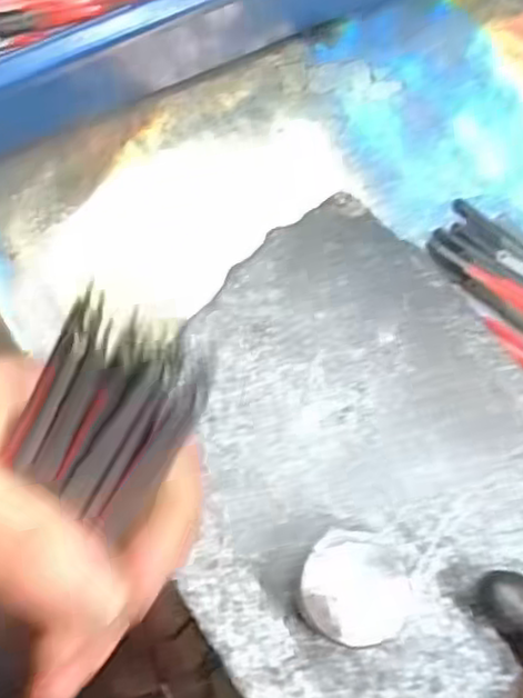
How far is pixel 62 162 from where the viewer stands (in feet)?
1.194

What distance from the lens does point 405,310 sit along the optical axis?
11.72 inches

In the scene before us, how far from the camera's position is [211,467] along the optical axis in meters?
0.275

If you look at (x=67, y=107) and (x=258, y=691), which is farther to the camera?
(x=67, y=107)

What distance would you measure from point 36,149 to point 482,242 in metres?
0.226

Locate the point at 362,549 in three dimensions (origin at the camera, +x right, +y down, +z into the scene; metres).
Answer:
(0.032, 0.063, 0.254)

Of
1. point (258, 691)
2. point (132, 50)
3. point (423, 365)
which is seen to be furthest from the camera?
point (132, 50)

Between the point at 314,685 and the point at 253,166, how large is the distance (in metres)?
0.234

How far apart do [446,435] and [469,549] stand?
3.9 cm

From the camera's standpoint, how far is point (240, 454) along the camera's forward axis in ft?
0.911

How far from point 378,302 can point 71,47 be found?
169 mm

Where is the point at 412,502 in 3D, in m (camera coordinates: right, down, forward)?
(0.053, 0.053, 0.279)

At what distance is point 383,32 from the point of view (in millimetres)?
403

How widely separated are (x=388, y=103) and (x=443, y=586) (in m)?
0.241

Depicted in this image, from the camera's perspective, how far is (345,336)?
0.960 feet

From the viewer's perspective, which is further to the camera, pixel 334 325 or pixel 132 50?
pixel 132 50

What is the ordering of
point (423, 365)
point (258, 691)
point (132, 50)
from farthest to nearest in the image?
point (132, 50)
point (423, 365)
point (258, 691)

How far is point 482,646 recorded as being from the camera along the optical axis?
0.269 m

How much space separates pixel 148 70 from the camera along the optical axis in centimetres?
37.6

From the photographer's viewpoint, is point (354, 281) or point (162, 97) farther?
point (162, 97)

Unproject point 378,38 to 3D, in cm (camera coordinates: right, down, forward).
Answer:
(6.5, -17.4, 40.2)

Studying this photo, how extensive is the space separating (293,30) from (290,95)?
0.141 feet

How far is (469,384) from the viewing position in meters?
0.292
